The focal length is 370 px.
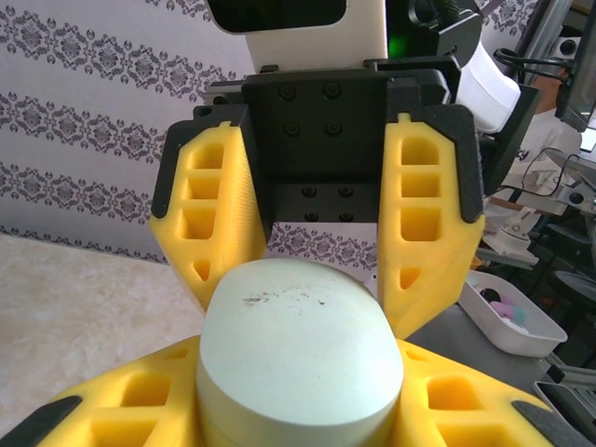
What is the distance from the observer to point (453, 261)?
0.304 feet

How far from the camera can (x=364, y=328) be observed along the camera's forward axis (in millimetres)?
72

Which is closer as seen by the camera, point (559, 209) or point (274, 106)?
point (274, 106)

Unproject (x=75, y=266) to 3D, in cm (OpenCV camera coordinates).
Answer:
(-37.5, 7.0, 63.2)

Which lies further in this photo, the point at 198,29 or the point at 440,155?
the point at 198,29

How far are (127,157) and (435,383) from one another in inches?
28.58

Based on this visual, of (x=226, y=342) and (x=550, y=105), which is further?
(x=550, y=105)

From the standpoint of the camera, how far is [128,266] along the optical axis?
674 millimetres

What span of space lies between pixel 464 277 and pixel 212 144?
3.42 inches

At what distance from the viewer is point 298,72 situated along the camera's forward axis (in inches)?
5.25

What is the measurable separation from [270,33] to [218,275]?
87 mm

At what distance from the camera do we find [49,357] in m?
0.459

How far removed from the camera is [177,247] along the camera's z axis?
10.6 centimetres

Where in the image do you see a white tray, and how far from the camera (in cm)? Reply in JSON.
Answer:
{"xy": [535, 340], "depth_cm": 72.9}

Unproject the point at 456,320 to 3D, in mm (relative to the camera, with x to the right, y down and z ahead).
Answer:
(372, 212, 820)

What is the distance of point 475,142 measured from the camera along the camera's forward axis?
10.6cm

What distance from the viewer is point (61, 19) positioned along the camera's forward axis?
0.586 m
